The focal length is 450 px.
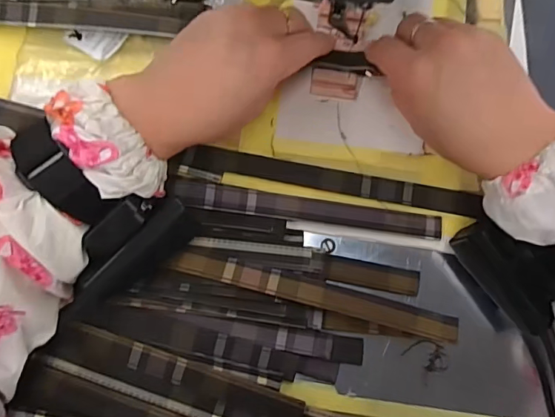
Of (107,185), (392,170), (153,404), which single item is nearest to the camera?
(107,185)

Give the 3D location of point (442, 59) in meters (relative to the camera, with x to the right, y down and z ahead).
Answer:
(0.089, -0.080, 0.242)

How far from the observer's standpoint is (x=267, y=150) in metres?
0.300

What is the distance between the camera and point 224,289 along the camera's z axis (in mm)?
268

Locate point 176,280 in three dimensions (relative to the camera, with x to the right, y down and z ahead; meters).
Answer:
(-0.061, 0.043, 0.270)

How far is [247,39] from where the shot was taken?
24.6 cm

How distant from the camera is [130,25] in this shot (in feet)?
1.026

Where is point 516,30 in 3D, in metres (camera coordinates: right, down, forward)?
(0.175, -0.130, 0.328)

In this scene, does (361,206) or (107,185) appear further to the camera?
(361,206)

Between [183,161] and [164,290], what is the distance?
0.083 metres

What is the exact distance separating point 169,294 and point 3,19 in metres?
0.228

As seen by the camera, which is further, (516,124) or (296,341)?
(296,341)

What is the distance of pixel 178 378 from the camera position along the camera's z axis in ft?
0.869

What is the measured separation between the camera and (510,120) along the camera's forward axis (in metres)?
0.230

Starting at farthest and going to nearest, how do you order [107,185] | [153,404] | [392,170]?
[392,170] > [153,404] > [107,185]

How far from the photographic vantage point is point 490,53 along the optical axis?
0.239 metres

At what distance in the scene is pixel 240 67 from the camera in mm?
247

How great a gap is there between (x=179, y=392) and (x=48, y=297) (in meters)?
0.093

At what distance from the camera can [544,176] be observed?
222 mm

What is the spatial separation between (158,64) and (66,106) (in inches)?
2.25

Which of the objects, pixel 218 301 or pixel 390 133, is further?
pixel 390 133

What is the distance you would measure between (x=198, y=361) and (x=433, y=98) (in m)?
0.201

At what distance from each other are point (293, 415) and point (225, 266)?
0.096 m
